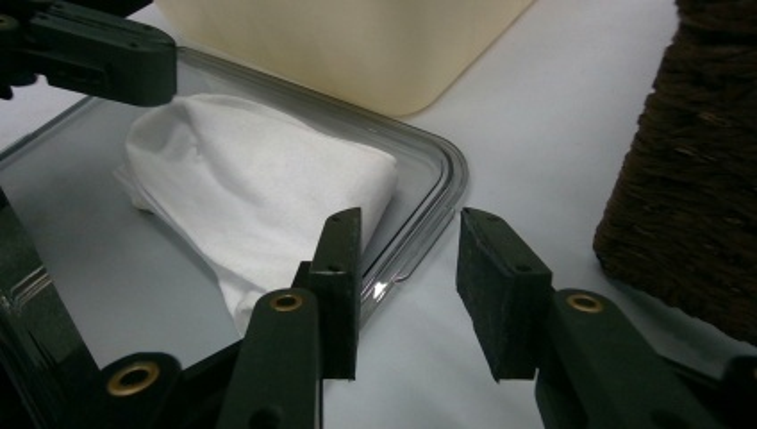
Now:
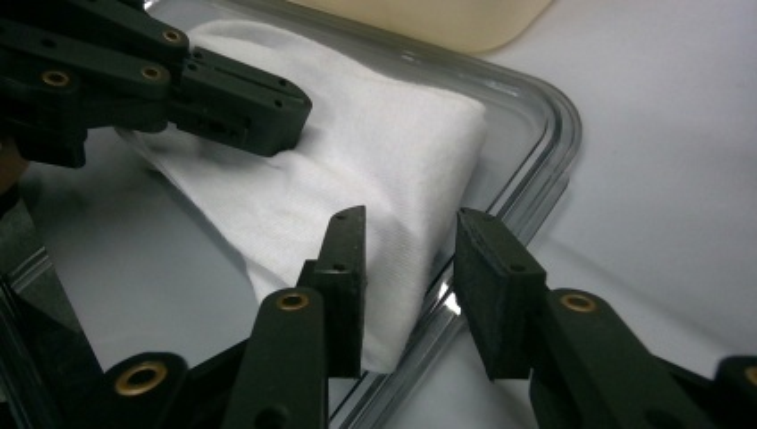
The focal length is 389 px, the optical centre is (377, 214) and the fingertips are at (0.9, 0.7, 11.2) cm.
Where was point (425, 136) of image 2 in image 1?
[352, 176]
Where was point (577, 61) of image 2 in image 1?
[470, 122]
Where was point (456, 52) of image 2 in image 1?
[380, 115]
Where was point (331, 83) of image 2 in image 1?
[273, 136]
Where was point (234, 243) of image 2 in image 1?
[210, 255]
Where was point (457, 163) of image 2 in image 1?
[374, 197]
